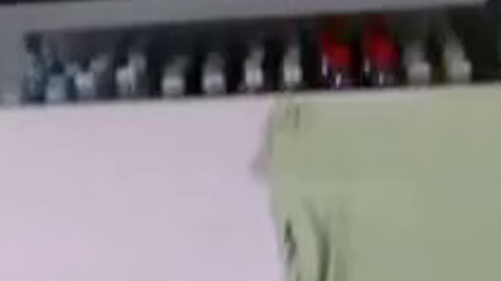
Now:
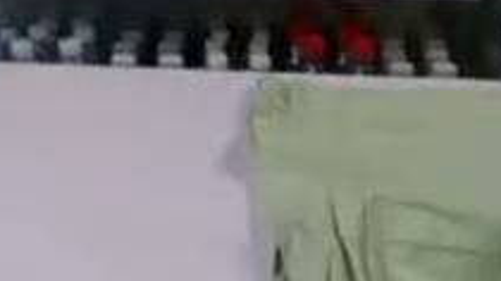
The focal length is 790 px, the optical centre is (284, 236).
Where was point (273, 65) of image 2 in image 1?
[303, 78]
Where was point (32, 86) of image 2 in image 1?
[86, 123]
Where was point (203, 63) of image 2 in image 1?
[242, 81]
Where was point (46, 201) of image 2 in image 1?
[97, 204]
